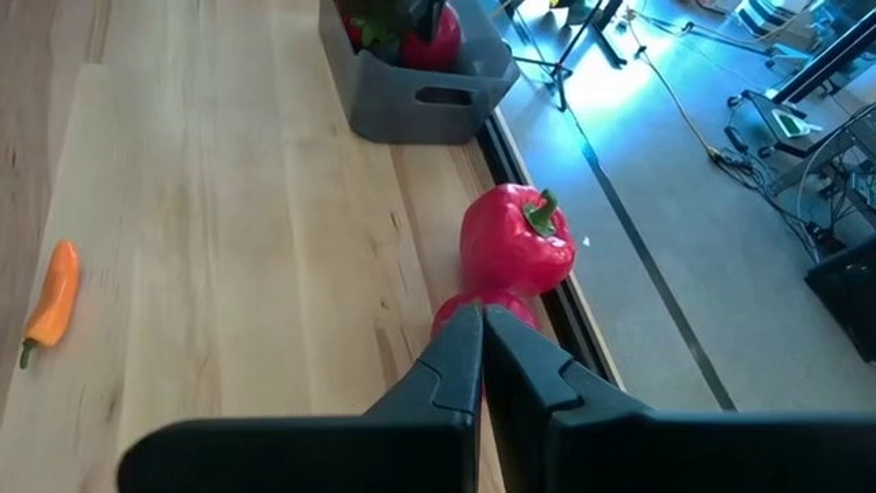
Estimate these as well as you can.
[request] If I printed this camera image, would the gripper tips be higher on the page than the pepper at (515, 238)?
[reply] Nope.
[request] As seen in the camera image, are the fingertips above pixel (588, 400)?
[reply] Yep.
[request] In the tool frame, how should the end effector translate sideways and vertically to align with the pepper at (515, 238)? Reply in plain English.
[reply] Move 3.2 cm right and 3.7 cm down.
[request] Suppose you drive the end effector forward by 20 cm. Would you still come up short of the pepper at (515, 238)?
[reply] nope
